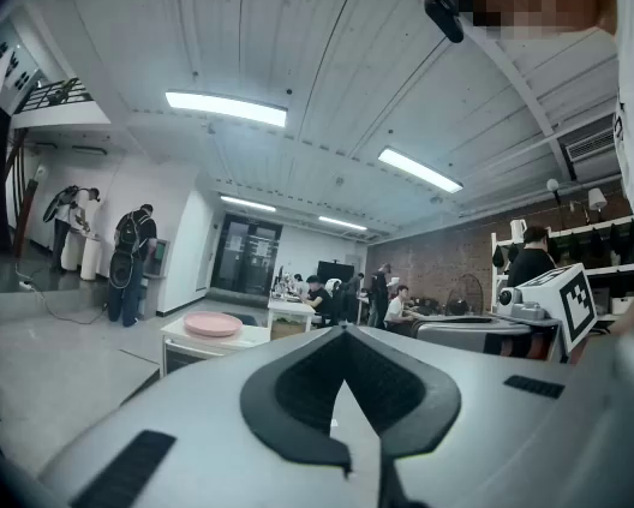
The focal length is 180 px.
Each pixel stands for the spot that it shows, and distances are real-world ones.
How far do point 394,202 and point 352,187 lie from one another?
99.4 cm

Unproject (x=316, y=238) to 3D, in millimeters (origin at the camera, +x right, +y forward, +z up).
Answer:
(-24, 5652, 485)

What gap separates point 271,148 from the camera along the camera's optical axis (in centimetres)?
242.7

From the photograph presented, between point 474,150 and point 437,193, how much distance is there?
3.990 feet

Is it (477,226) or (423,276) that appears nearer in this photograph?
(477,226)

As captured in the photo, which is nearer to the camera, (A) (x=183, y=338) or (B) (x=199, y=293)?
(A) (x=183, y=338)

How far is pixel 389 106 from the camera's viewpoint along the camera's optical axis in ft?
4.474

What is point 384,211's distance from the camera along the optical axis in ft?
13.194

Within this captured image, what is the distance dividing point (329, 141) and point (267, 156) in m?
1.129

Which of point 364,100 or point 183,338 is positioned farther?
point 364,100

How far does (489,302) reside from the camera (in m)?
2.053

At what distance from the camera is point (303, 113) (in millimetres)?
1698

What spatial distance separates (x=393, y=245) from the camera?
190.22 inches

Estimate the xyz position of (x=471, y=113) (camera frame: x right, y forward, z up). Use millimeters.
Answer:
(1495, 1090, 1377)

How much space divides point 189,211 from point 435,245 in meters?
5.072

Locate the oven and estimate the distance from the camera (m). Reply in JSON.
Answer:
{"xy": [203, 342], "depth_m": 0.604}

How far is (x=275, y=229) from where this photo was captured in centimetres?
560.6

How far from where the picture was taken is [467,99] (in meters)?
0.967
